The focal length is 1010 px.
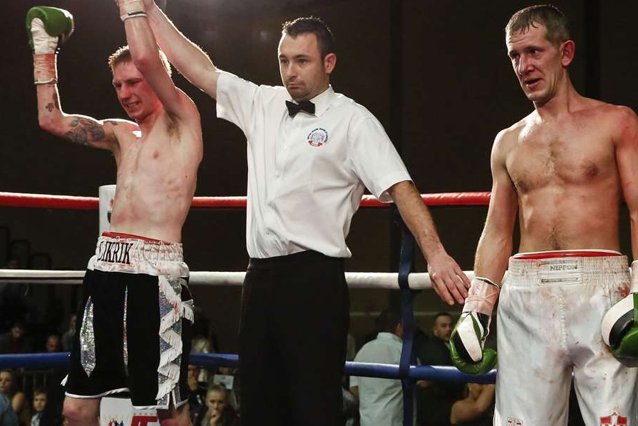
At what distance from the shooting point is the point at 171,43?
2.43 metres

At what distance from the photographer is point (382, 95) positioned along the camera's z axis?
11525 millimetres

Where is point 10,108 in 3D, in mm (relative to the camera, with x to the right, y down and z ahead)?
(-3085, -1046, 10146)

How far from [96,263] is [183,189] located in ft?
0.95

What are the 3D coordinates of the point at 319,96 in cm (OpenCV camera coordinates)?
(0, -26, 234)

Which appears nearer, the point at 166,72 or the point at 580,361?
the point at 580,361

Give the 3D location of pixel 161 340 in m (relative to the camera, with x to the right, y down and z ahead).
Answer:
(-0.39, 0.31, 2.48)

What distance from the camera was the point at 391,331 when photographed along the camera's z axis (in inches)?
219

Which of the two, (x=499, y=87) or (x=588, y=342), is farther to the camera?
(x=499, y=87)

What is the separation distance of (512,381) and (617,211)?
0.40m

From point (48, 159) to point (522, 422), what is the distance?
907cm

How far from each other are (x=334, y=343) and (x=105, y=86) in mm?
9244

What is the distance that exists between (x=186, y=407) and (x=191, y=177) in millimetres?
590

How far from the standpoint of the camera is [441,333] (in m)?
6.53

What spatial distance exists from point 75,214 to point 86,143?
8.03 metres

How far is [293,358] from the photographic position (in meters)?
2.24

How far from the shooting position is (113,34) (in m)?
11.1

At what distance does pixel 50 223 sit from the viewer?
10.4 metres

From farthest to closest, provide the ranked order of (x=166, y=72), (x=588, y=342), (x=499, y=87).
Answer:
(x=499, y=87), (x=166, y=72), (x=588, y=342)

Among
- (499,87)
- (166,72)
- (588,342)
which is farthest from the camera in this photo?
(499,87)

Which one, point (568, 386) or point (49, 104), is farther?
point (49, 104)

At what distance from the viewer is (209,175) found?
40.1ft

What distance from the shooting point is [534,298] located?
205cm
